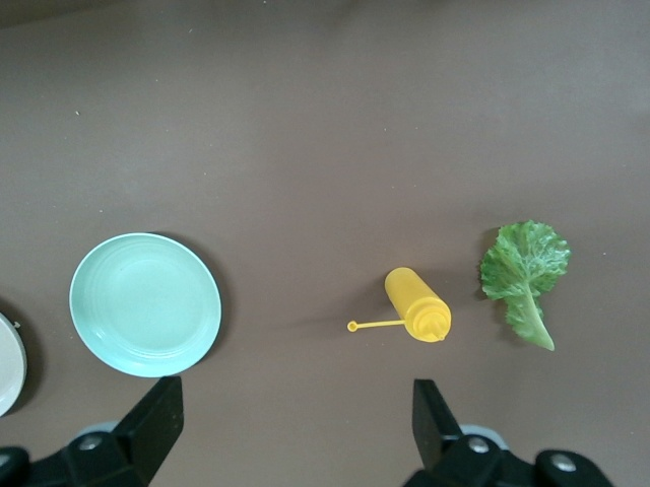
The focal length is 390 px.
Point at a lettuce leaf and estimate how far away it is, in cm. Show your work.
Location: (522, 266)
Opposite edges: (513, 329), (532, 222)
Size in the image = sqrt((532 - 513)**2 + (329 - 222)**2) = 109 px
Actual size ~ 14.5 cm
Depth = focal length * actual size / size in the image = 390 * 14.5 / 109 = 51.9 cm
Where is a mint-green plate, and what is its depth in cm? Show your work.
Location: (145, 301)
Opposite edges: (91, 251), (199, 358)
Size in the image = sqrt((199 - 91)**2 + (358 - 251)**2) = 152 px
Actual size ~ 19.8 cm
Depth = focal length * actual size / size in the image = 390 * 19.8 / 152 = 50.8 cm
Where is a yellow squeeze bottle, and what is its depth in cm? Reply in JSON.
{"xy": [425, 315], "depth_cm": 38.9}
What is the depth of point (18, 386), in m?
0.534
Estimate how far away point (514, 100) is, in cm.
49.4
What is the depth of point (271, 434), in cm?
57.5
